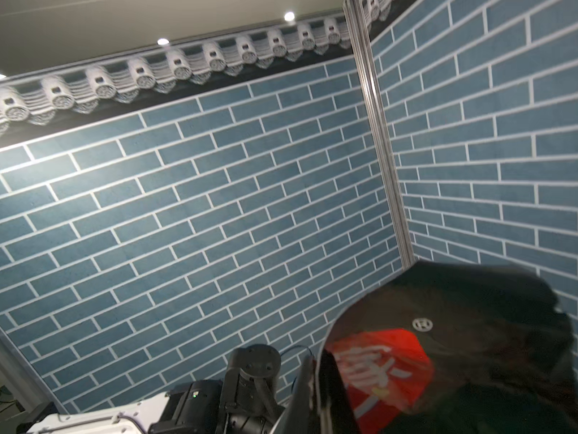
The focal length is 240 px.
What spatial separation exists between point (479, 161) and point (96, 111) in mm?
807

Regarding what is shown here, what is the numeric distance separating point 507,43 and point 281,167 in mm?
496

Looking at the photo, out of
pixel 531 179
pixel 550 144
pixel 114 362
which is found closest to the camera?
pixel 550 144

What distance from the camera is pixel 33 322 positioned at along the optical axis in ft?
1.923

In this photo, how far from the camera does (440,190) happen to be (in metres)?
0.599

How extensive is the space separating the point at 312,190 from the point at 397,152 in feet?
0.905

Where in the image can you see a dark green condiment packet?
(450, 338)

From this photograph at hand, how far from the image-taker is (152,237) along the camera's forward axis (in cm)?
61.3

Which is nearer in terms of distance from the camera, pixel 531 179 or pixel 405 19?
pixel 531 179

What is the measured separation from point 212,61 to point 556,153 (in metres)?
0.685

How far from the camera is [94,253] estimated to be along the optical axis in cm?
59.2

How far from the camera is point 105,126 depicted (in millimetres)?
561

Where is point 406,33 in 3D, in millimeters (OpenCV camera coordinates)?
(272, -392, 545)

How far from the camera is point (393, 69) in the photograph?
2.021 feet

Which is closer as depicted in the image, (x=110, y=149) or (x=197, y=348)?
(x=110, y=149)

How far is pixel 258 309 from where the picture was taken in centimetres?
70.4

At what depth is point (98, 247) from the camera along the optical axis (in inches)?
23.29

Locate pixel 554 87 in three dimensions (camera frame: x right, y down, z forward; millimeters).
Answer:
(402, -184, 336)
